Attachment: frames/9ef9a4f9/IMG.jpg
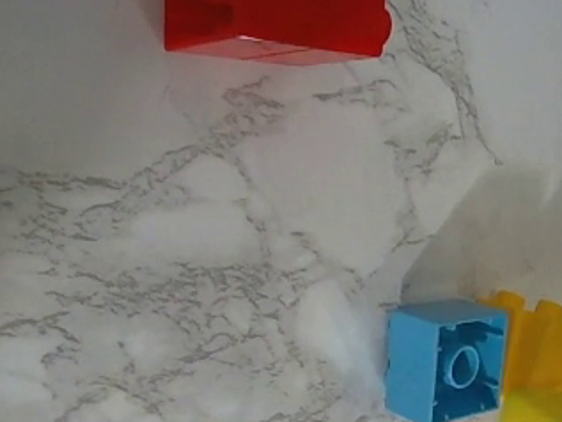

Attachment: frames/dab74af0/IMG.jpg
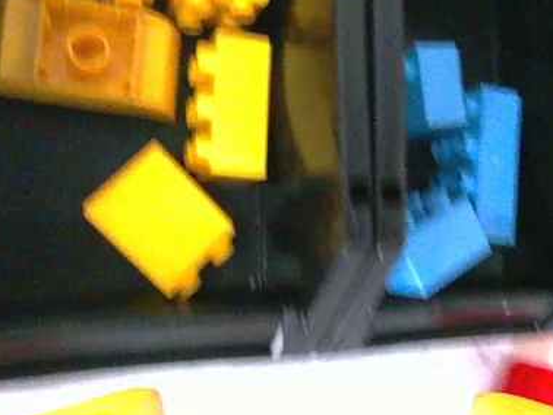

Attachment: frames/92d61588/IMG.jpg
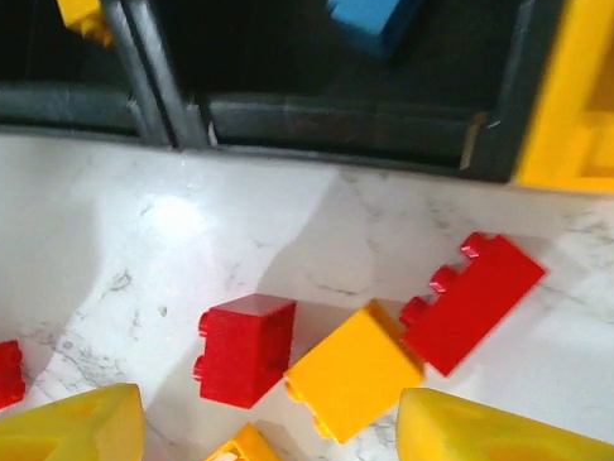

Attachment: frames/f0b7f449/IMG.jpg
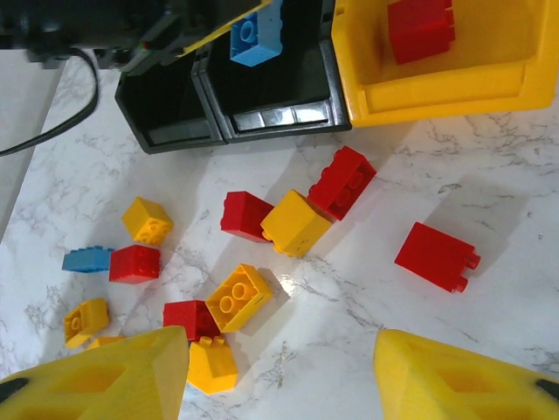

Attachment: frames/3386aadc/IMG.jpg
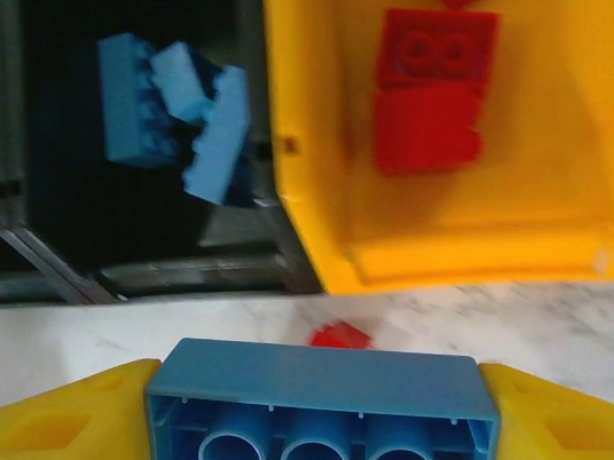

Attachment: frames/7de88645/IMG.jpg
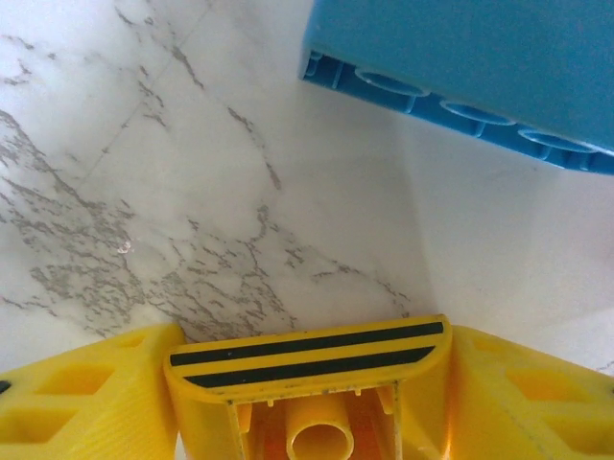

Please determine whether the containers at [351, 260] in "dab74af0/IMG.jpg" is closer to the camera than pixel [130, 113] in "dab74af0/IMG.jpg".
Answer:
yes
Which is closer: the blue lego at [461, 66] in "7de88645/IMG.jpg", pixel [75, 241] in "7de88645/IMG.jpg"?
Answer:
the blue lego at [461, 66] in "7de88645/IMG.jpg"
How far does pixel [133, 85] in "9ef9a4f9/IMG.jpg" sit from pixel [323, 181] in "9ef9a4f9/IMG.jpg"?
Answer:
5.9 centimeters
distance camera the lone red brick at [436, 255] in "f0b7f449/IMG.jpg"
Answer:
21.5 centimeters
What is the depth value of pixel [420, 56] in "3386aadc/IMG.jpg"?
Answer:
19.2 centimeters
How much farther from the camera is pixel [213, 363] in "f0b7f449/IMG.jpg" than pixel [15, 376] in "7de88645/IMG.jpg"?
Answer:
19.9 centimeters
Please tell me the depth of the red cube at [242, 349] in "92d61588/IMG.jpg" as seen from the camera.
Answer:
16.7 centimeters
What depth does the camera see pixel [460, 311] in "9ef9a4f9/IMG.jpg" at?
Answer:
20.8 centimeters
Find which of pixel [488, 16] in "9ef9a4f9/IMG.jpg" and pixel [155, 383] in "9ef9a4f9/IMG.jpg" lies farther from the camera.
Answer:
pixel [488, 16] in "9ef9a4f9/IMG.jpg"
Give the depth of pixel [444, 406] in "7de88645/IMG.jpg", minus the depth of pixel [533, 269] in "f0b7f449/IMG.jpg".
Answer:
-12.4 centimeters
